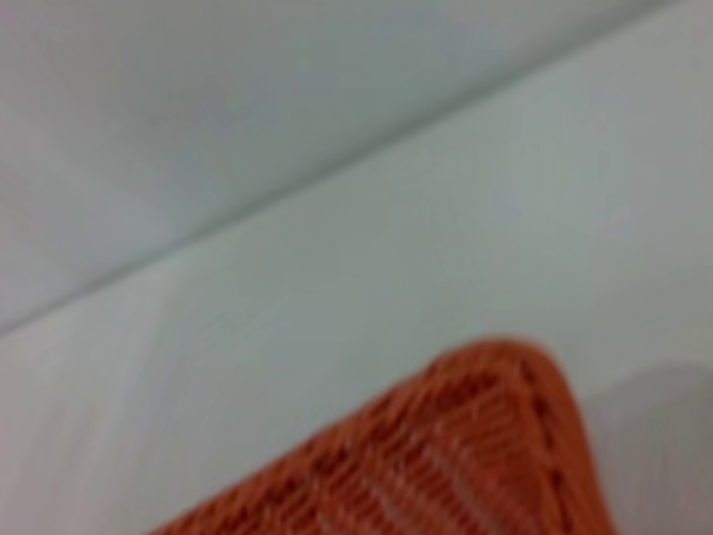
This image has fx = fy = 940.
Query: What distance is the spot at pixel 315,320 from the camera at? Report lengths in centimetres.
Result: 44.6 centimetres
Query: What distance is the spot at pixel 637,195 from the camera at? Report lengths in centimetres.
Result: 36.0 centimetres
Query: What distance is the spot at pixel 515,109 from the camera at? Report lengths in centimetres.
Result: 44.3 centimetres
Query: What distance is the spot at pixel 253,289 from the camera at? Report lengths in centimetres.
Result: 50.0 centimetres
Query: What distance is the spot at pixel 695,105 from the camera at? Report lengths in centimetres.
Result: 36.7 centimetres
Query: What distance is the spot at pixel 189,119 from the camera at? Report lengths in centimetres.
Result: 49.3 centimetres
